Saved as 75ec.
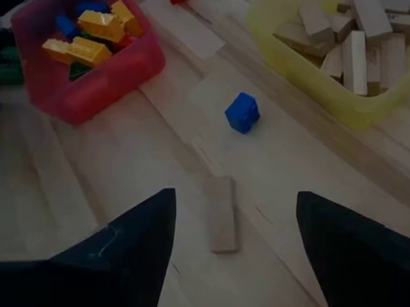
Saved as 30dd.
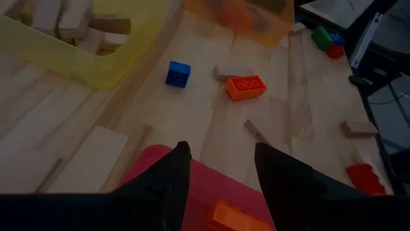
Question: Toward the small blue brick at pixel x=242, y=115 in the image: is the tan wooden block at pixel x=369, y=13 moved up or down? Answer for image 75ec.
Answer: Down

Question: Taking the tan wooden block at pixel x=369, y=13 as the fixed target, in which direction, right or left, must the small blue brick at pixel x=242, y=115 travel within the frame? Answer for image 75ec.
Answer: Right

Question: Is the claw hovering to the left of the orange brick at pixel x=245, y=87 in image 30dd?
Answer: Yes

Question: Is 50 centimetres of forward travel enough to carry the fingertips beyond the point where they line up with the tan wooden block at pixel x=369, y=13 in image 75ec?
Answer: Yes

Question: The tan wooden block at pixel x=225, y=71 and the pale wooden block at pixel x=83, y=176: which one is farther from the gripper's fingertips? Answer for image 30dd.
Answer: The tan wooden block

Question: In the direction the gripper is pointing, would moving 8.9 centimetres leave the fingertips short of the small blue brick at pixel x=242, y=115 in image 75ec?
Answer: Yes

